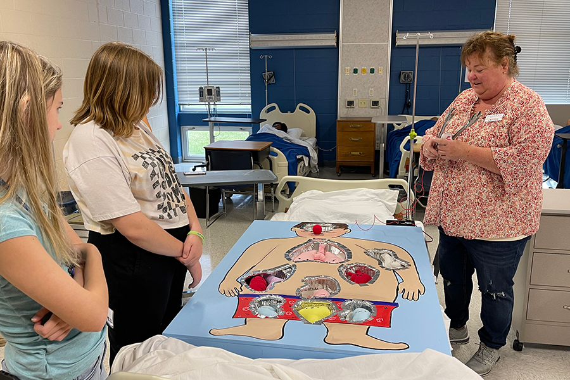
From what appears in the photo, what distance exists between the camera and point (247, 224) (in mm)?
4383

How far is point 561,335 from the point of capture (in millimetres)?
2189

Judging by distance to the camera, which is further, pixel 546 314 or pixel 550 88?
pixel 550 88

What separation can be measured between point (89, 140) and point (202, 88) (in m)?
5.28

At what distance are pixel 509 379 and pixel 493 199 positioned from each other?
0.91 metres

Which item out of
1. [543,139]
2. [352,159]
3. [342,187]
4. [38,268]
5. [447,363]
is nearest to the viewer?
[38,268]

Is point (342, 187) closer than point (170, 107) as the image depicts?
Yes

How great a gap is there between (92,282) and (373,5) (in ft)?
20.2

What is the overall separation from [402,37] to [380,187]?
3948mm

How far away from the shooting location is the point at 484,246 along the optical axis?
5.97ft

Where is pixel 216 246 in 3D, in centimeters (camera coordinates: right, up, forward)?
(-59, -49, 381)

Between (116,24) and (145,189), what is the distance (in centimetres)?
503

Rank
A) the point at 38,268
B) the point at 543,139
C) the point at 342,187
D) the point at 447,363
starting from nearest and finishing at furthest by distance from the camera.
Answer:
the point at 38,268, the point at 447,363, the point at 543,139, the point at 342,187

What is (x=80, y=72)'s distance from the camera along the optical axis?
491cm

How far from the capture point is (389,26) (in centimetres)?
618

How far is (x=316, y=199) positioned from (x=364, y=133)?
142 inches

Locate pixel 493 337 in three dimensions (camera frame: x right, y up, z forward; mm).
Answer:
(932, -663, 1965)

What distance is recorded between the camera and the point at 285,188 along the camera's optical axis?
4.77 meters

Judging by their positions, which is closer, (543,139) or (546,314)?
(543,139)

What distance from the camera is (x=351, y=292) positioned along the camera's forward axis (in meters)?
1.52

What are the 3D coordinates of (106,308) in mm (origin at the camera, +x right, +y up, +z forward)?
(-376, -248, 920)

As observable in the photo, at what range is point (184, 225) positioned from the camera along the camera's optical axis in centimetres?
154

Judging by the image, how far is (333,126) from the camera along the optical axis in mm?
6750
